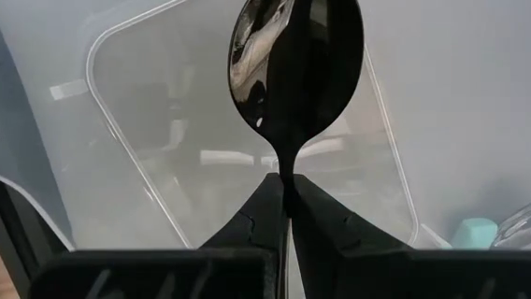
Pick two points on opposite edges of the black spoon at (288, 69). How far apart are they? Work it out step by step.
Physical size ≈ 4.1 cm
Edges: (232, 37), (347, 104)
Size in pixels = √((347 − 232)² + (104 − 37)²) = 133 px
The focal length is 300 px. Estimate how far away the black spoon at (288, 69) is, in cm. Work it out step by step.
Distance from the camera = focal length × physical size ÷ size in pixels = 300 × 4.1 ÷ 133 = 9.2 cm
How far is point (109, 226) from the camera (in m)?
0.143
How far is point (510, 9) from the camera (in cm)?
14.2
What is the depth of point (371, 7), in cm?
13.2
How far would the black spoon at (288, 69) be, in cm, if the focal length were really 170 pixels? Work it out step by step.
Distance from the camera = focal length × physical size ÷ size in pixels = 170 × 4.1 ÷ 133 = 5.2 cm
